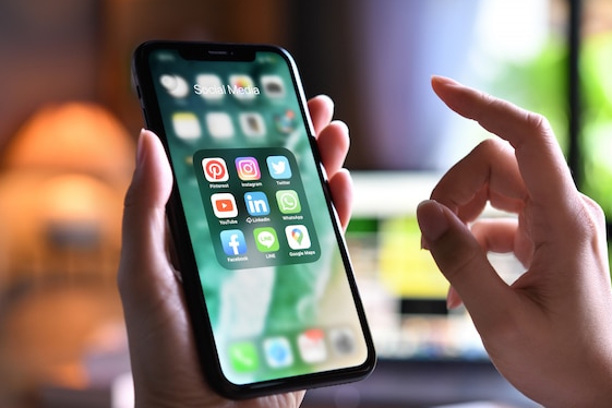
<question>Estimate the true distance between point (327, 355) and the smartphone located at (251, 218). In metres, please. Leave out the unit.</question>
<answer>0.061</answer>
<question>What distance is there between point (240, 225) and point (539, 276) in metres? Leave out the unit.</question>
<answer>0.117</answer>
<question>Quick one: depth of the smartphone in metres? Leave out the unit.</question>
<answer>0.513</answer>
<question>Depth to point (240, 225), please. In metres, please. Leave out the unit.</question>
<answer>0.508</answer>
